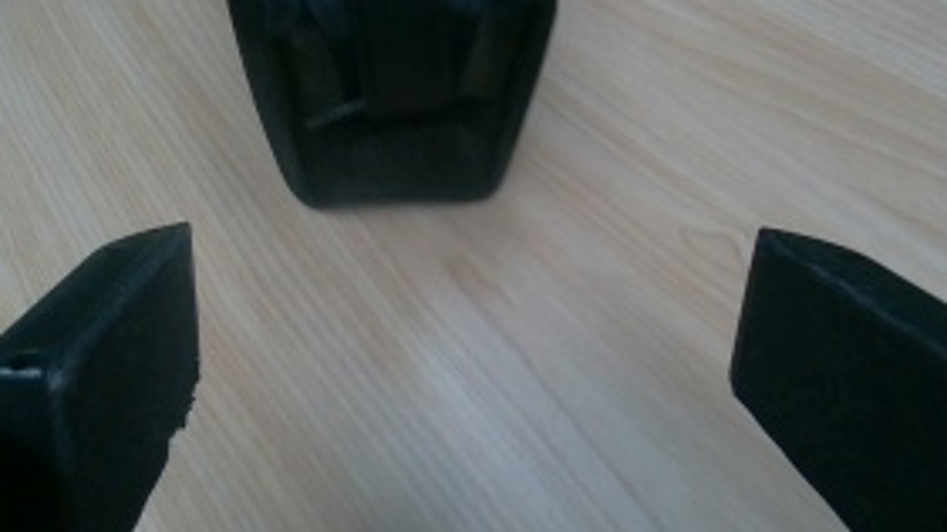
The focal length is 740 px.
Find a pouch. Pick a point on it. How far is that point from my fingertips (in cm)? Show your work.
Where the fingertips would meet: at (451, 281), depth: about 11.2 cm
Pouch: at (389, 21), depth: about 15.2 cm
Ahead = object depth - fingertip depth = 15.2 - 11.2 = 4.0 cm
Right of the fingertips: about -1.0 cm
Down from the fingertips: about -5.1 cm
Straight-line distance = sqrt(ahead^2 + right^2 + down^2) = sqrt(4.0^2 + (-1.0)^2 + (-5.1)^2) = 6.6 cm
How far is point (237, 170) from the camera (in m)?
0.209
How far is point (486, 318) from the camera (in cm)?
17.7
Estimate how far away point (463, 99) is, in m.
0.169
